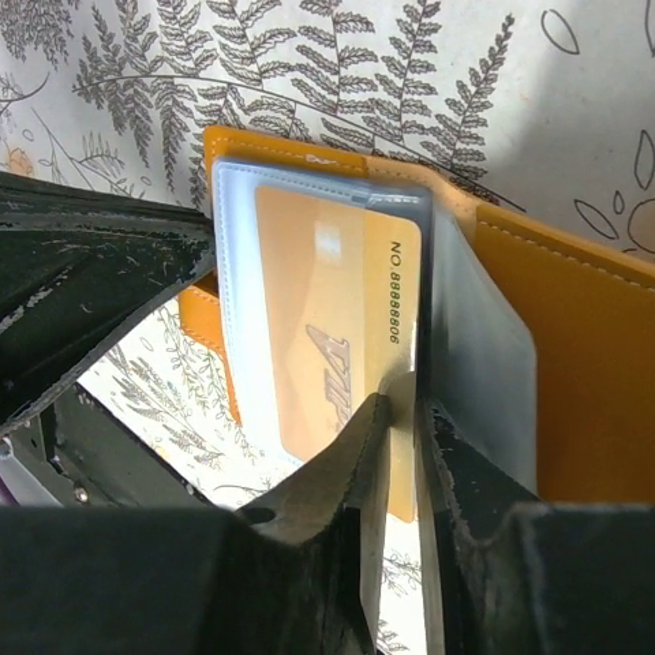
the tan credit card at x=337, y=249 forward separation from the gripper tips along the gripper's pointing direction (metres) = 0.026
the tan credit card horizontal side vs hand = left
